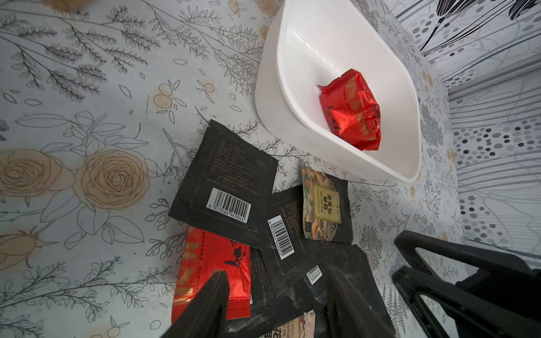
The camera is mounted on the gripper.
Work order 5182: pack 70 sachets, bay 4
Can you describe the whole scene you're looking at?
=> I'm looking down at a surface covered with a pale cloth printed with flowers and leafy sprigs. A white plastic container holds a crumpled shiny red packet, and several dark packets, some with barcodes, lie beside it along with another red one. Black parts of my gripper show at the lower edge and on the right.
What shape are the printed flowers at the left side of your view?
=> They are roughly round, like open roses.
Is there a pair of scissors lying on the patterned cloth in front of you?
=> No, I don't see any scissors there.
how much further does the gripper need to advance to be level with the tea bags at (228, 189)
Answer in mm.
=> 72 millimeters
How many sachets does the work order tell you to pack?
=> The work order says to pack 70 sachets.
